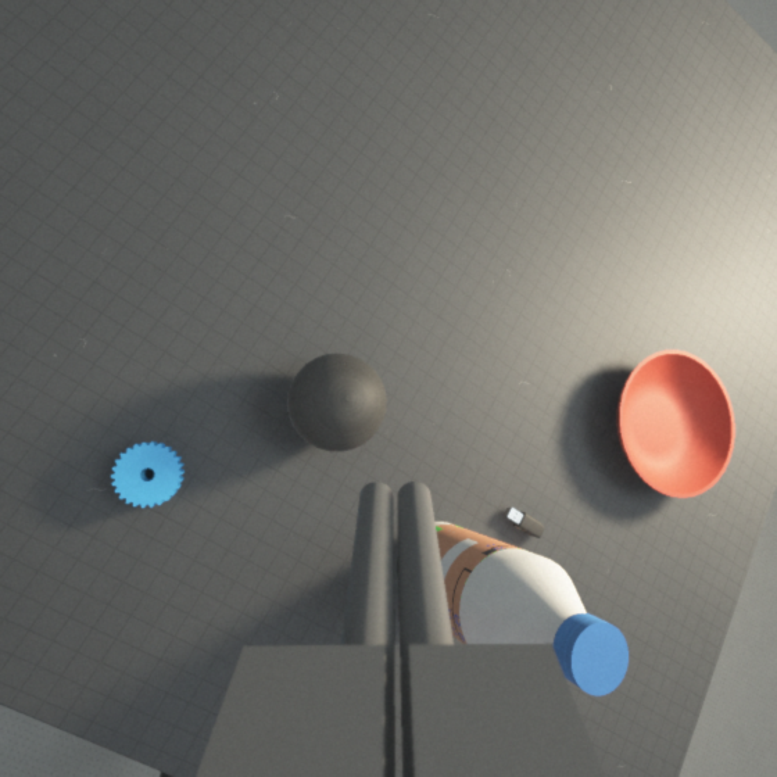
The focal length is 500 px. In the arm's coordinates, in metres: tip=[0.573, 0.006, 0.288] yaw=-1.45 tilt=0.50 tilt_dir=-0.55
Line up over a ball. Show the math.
Ball: at (336, 403)
Where the gripper would land: (276, 469)
Gap right in the image ≈ 0.029 m
Gap up in the image ≈ 0.042 m
Image right, in the arm's axes = (cos(yaw), sin(yaw)) = (cos(-1.45), sin(-1.45)) = (0.121, -0.993)
Image up, in the arm's axes = (-sin(yaw), cos(yaw)) = (0.993, 0.121)
Move = gap right × image right + gap up × image up = 0.029 × (0.121, -0.993) + 0.042 × (0.993, 0.121) = (0.045, -0.024) m
New position = tip + move = (0.573, 0.006) + (0.045, -0.024) = (0.618, -0.018) m
Distance to move = √(0.045² + (-0.024)²) = 0.051 m
Lined up before moving (within 0.02 m)? 0.051 ≥ 0.02, so no
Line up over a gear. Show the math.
Gear: at (139, 482)
Where the gripper would land: (276, 469)
Gap right in the image ≈ -0.086 m
Gap up in the image ≈ -0.005 m
Image right, in the arm's axes = (cos(yaw), sin(yaw)) = (cos(-1.45), sin(-1.45)) = (0.121, -0.993)
Image up, in the arm's axes = (-sin(yaw), cos(yaw)) = (0.993, 0.121)
Move = gap right × image right + gap up × image up = -0.086 × (0.121, -0.993) + (-0.005) × (0.993, 0.121) = (-0.015, 0.085) m
New position = tip + move = (0.573, 0.006) + (-0.015, 0.085) = (0.558, 0.091) m
Distance to move = √((-0.015)² + 0.085²) = 0.086 m
Lined up before moving (within 0.02 m)? 0.086 ≥ 0.02, so no
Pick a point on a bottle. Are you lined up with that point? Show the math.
Bottle: at (526, 607)
Where the gripper would land: (276, 469)
Gap right in the image ≈ 0.105 m
Gap up in the image ≈ -0.063 m
Image right, in the arm's axes = (cos(yaw), sin(yaw)) = (cos(-1.45), sin(-1.45)) = (0.121, -0.993)
Image up, in the arm's axes = (-sin(yaw), cos(yaw)) = (0.993, 0.121)
Move = gap right × image right + gap up × image up = 0.105 × (0.121, -0.993) + (-0.063) × (0.993, 0.121) = (-0.050, -0.112) m
New position = tip + move = (0.573, 0.006) + (-0.050, -0.112) = (0.523, -0.106) m
Distance to move = √((-0.050)² + (-0.112)²) = 0.123 m
Lined up (within 0.02 m)? 0.123 ≥ 0.02, so no
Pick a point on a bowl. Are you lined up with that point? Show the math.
Bowl: at (676, 423)
Where the gripper would land: (276, 469)
Gap right in the image ≈ 0.363 m
Gap up in the image ≈ 0.029 m
Image right, in the arm's axes = (cos(yaw), sin(yaw)) = (cos(-1.45), sin(-1.45)) = (0.121, -0.993)
Image up, in the arm's axes = (-sin(yaw), cos(yaw)) = (0.993, 0.121)
Move = gap right × image right + gap up × image up = 0.363 × (0.121, -0.993) + 0.029 × (0.993, 0.121) = (0.073, -0.357) m
New position = tip + move = (0.573, 0.006) + (0.073, -0.357) = (0.646, -0.351) m
Distance to move = √(0.073² + (-0.357)²) = 0.364 m
Lined up (within 0.02 m)? 0.364 ≥ 0.02, so no
